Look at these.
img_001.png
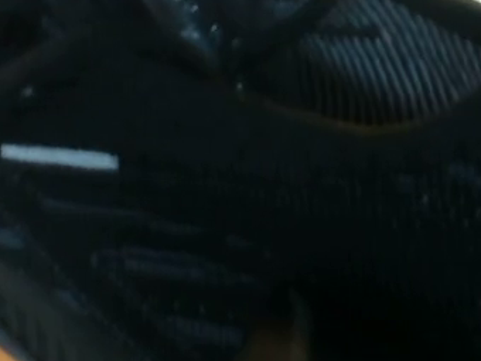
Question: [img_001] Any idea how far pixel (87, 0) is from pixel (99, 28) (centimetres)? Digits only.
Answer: 0.5

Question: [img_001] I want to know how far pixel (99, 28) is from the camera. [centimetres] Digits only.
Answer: 13.5

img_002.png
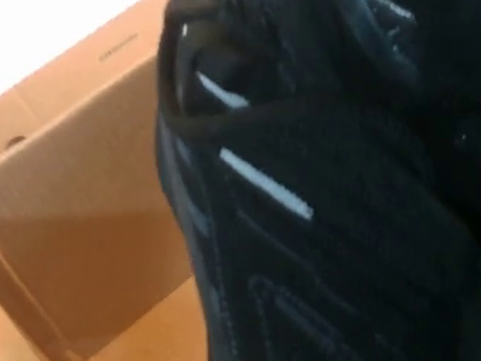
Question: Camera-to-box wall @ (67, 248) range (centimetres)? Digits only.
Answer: 39.1

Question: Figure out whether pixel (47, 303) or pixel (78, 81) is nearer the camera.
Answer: pixel (47, 303)

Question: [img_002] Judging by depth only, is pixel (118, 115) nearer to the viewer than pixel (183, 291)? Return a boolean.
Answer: true

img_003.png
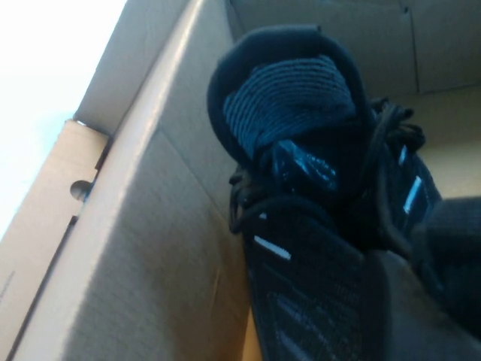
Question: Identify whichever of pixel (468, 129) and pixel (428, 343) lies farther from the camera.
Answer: pixel (468, 129)

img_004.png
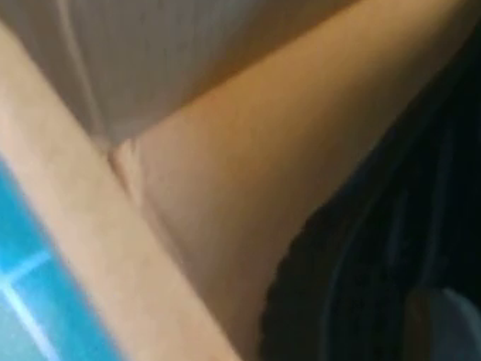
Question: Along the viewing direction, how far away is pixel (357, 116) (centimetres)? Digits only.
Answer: 24.0

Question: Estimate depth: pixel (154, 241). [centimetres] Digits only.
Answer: 10.8

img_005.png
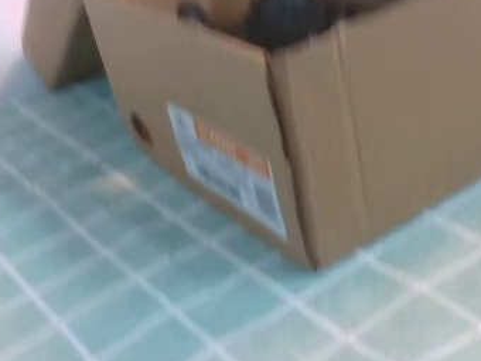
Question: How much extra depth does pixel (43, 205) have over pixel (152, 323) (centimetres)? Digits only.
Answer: 12.3

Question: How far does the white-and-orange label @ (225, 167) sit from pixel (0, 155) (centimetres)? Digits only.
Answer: 23.7

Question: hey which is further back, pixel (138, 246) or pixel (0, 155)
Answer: pixel (0, 155)

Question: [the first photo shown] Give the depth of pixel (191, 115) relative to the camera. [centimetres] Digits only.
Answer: 12.5

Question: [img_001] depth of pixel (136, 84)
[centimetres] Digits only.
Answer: 13.1

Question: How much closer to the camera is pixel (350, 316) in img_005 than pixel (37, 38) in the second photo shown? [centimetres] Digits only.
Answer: 12.2

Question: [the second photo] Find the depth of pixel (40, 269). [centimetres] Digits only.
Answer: 38.7

